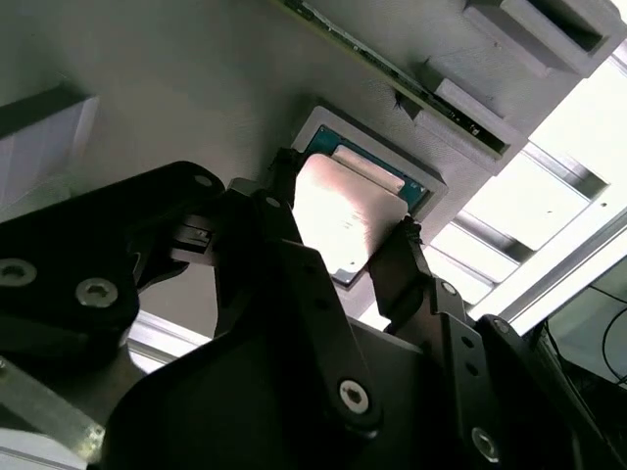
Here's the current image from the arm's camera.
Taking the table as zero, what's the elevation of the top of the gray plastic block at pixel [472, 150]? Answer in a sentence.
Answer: It reaches 2.5 cm.
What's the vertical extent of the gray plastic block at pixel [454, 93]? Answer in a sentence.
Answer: It stands 2.4 cm high.
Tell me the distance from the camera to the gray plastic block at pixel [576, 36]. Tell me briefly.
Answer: Estimated at 10.8 cm.
